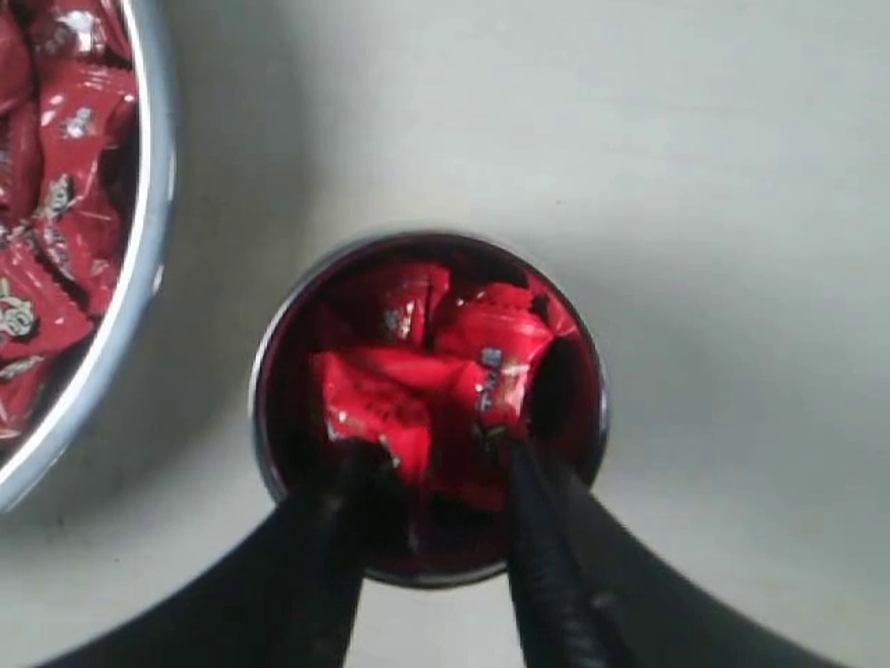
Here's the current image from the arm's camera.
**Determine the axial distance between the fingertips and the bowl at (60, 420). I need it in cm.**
4.0

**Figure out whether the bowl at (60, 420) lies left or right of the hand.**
left

